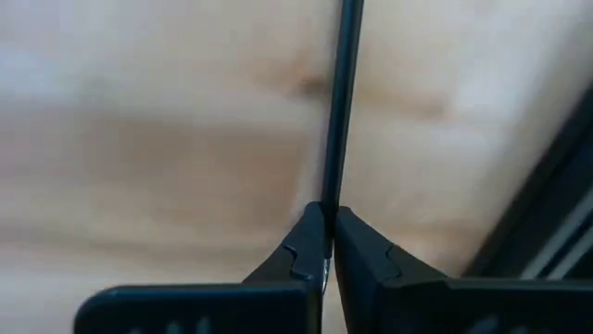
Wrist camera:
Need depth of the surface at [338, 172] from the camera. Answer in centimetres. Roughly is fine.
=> 10 cm.
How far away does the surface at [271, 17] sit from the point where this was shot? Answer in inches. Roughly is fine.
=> 3 in.
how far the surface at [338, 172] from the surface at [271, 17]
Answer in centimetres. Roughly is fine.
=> 5 cm.
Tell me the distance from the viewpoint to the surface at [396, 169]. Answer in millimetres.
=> 100 mm.
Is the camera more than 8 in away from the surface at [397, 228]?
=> Nope.
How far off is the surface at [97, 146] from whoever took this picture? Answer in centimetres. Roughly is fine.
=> 8 cm.
